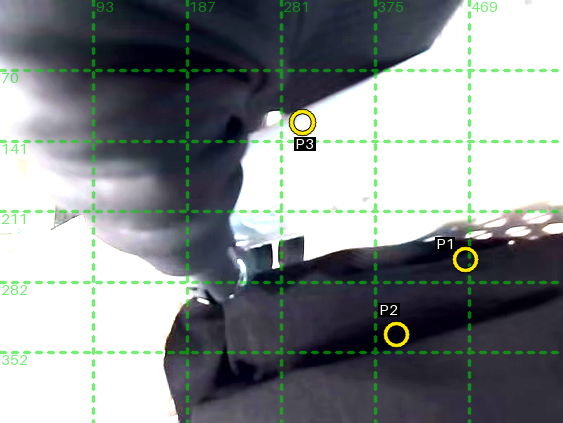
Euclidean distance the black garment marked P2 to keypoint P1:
0.040 m.
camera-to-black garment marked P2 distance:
0.104 m.
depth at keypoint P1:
0.104 m.
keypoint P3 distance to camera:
0.067 m.
